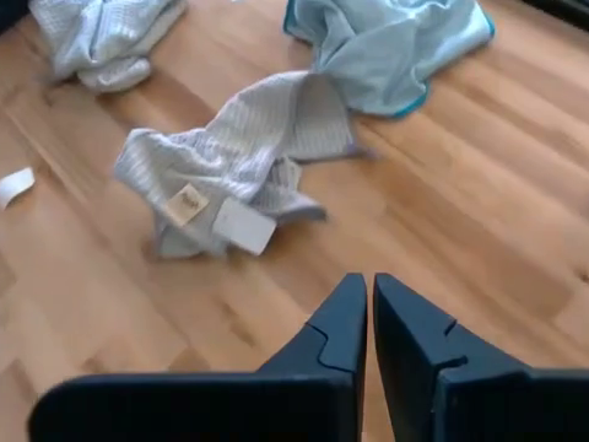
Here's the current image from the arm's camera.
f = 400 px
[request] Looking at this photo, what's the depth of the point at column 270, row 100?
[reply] Approx. 40.1 cm
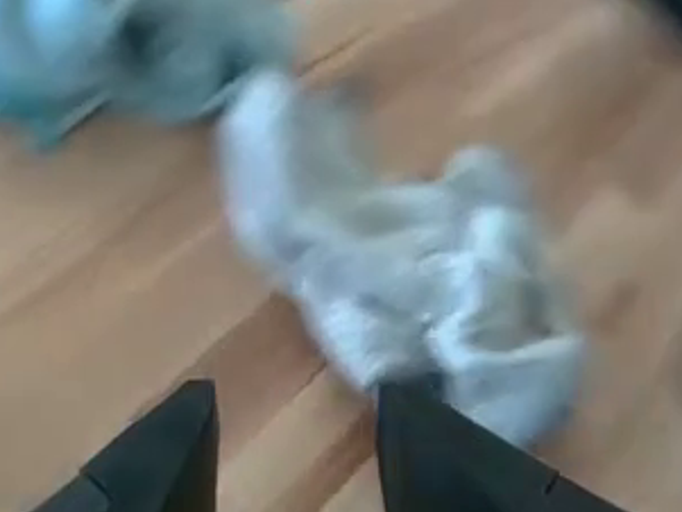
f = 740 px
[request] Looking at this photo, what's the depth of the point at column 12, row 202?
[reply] Approx. 32.8 cm
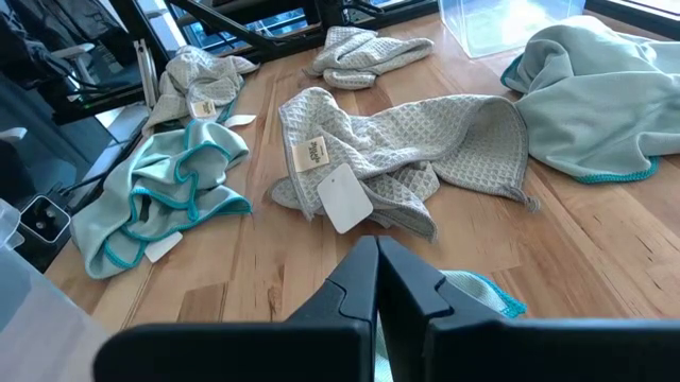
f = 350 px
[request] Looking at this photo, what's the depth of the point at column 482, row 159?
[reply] Approx. 30.5 cm
